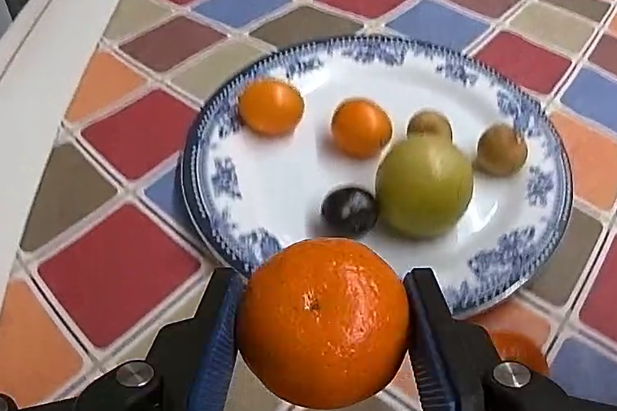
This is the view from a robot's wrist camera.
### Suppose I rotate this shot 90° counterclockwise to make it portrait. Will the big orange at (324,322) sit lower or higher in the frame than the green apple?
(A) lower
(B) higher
A

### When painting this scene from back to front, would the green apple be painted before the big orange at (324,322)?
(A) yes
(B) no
A

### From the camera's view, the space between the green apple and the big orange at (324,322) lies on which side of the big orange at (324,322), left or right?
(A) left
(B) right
B

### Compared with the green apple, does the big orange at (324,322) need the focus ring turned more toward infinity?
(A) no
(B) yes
A

